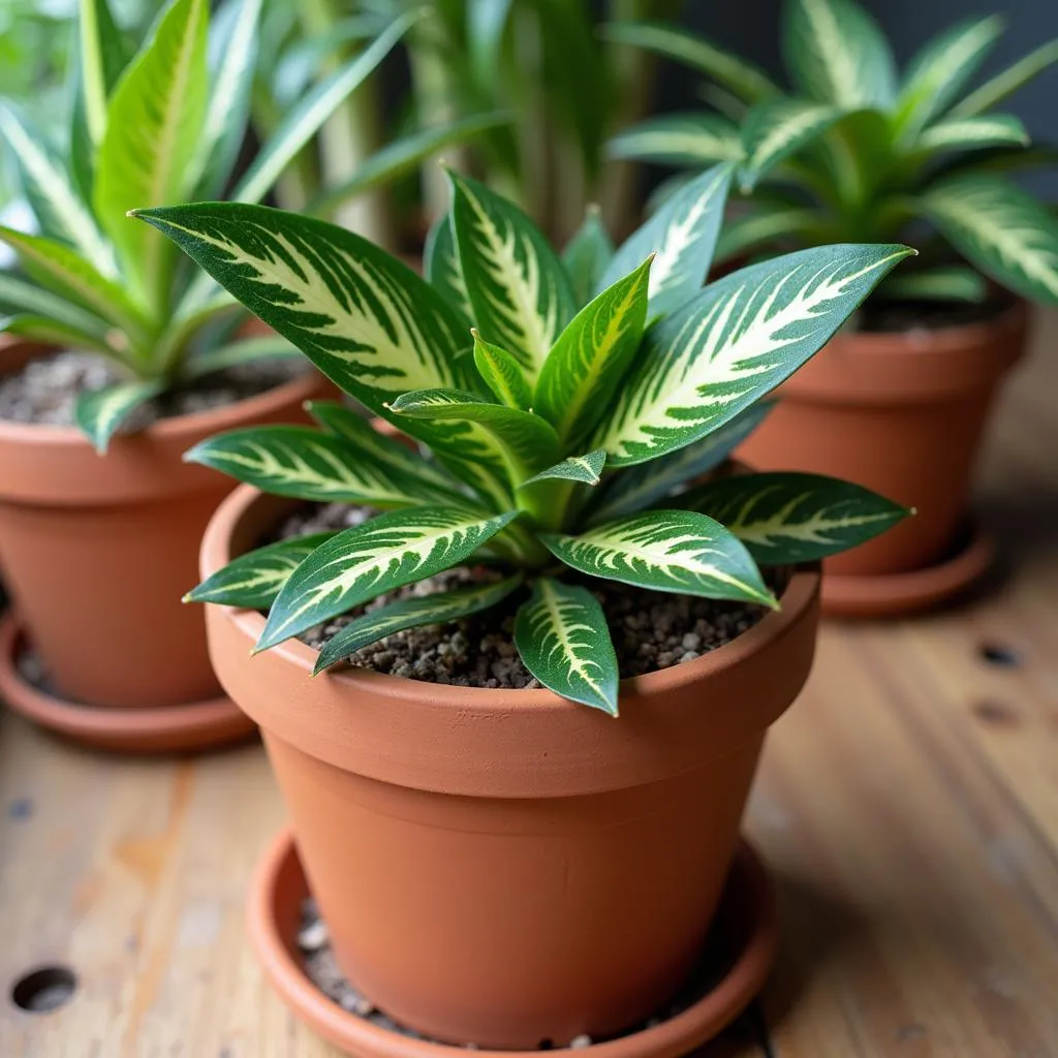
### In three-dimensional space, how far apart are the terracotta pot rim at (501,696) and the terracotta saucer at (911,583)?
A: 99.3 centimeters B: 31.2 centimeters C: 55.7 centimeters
B: 31.2 centimeters

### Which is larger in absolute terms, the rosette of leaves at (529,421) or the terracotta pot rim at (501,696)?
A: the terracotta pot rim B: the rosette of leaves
B: the rosette of leaves

